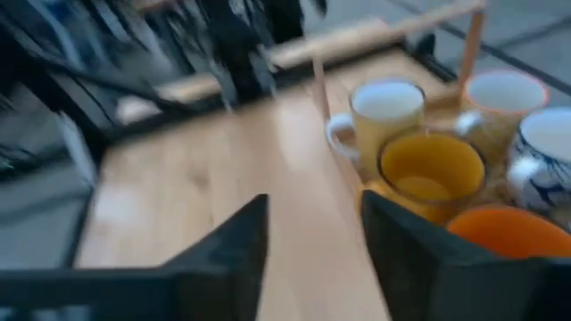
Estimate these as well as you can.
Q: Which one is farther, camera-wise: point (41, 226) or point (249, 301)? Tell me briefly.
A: Point (41, 226) lies farther out.
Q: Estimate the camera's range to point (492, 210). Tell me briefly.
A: Maybe 26.6 centimeters.
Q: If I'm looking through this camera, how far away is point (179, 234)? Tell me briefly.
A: Its depth is about 44.6 centimeters.
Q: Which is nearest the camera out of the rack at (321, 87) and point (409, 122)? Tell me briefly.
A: Point (409, 122), I think.
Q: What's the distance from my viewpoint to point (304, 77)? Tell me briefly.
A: Around 65.8 centimeters.
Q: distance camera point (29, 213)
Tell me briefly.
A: It's 55.4 centimeters away.
